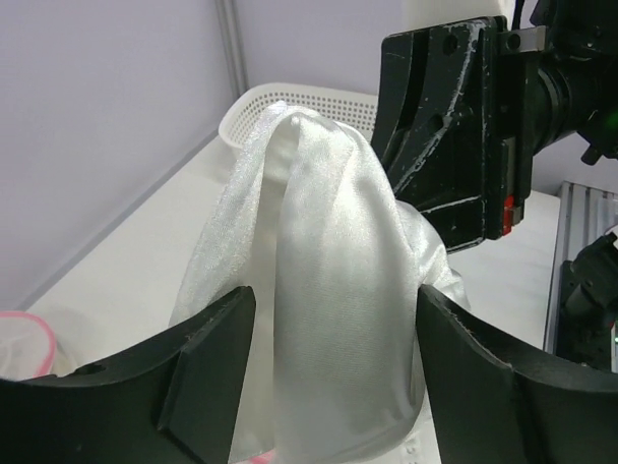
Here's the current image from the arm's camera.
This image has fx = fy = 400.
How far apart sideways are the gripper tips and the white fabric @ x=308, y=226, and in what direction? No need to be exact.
It comes to 8 millimeters left.

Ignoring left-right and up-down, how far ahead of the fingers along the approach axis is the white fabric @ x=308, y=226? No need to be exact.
It's 9 millimeters.

